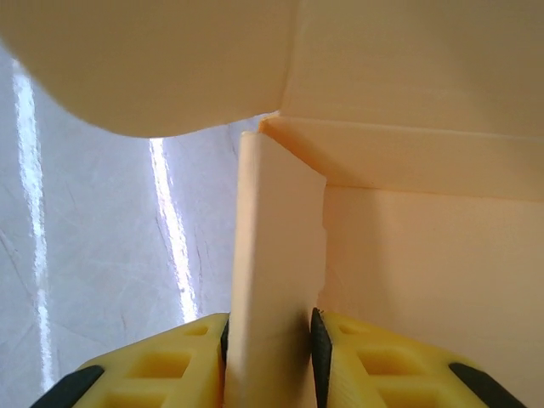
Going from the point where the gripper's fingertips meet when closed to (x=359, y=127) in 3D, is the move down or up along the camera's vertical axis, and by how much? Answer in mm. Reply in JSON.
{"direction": "up", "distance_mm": 55}

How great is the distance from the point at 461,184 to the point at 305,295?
0.07 metres

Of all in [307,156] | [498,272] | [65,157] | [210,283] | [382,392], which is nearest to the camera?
[382,392]

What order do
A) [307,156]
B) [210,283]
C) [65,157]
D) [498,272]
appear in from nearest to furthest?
[307,156], [498,272], [210,283], [65,157]

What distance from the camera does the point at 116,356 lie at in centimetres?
6.8

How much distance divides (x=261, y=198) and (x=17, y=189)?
0.562 feet

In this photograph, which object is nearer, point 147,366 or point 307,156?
point 147,366

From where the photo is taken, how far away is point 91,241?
16.7 cm

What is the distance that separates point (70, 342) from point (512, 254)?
0.659ft

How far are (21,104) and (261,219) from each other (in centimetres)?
18.6

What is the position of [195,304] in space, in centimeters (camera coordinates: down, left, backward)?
(4.6, 3.3, -15.3)

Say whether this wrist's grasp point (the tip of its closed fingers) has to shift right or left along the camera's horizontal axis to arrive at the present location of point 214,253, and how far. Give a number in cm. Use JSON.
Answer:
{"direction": "left", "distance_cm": 2.6}

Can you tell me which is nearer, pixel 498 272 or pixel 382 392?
pixel 382 392

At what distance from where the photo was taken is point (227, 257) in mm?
152

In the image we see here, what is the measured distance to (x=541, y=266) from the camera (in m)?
0.12

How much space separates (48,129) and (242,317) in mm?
172

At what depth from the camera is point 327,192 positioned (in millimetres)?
138

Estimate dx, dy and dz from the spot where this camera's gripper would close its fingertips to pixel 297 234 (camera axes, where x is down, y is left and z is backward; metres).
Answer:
(-0.027, -0.007, -0.004)

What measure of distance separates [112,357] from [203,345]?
0.060ft

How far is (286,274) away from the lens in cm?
8.6

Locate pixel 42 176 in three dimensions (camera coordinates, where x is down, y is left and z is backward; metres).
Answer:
(-0.015, 0.120, -0.176)

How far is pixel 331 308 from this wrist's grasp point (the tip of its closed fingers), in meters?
0.05

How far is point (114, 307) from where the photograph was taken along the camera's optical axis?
0.16 meters

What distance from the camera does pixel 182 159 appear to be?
162 millimetres

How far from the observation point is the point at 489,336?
0.12 meters

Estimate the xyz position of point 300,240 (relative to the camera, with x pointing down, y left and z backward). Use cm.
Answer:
(1.1, -1.0, -9.9)
